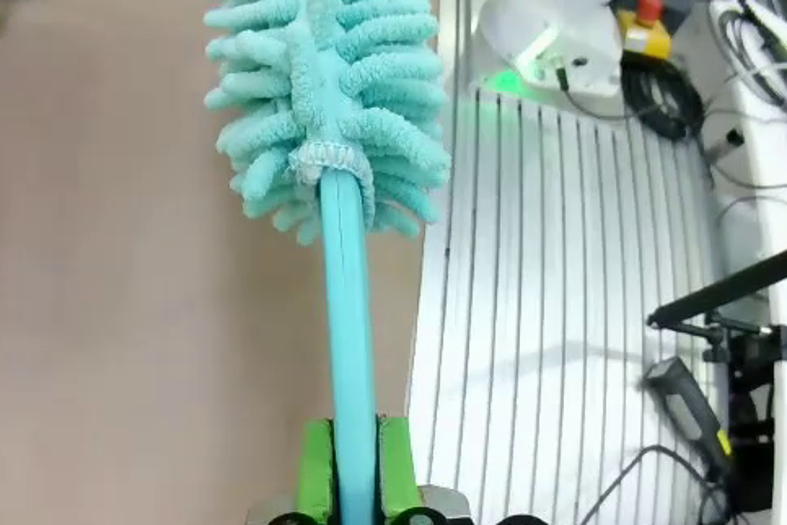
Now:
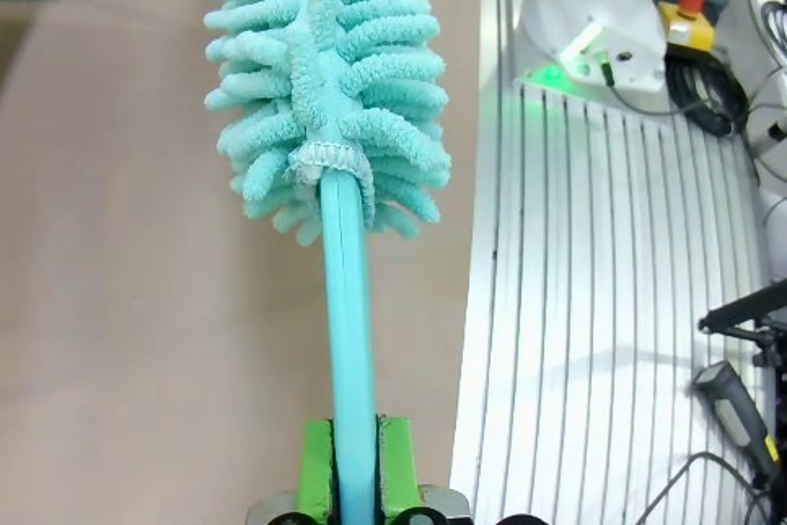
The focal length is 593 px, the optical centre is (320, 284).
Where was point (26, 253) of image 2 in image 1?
out of view
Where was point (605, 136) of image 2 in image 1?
[558, 139]
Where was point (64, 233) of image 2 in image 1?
[30, 226]
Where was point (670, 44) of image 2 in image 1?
[626, 51]
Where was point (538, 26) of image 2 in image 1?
[495, 32]
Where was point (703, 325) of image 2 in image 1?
[652, 320]
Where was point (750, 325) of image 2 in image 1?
[700, 321]
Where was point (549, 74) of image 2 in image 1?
[505, 78]
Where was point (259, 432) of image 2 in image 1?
[215, 417]
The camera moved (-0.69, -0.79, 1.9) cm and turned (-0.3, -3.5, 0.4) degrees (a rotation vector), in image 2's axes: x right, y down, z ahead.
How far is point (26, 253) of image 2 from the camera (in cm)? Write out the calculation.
In image 1: out of view, so can't triangulate
Depth by eye ≈ 40.5 cm
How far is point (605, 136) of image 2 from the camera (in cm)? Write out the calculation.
In image 1: (558, 139)
Lens distortion: too large to triangulate
Depth by eye ≈ 67.4 cm
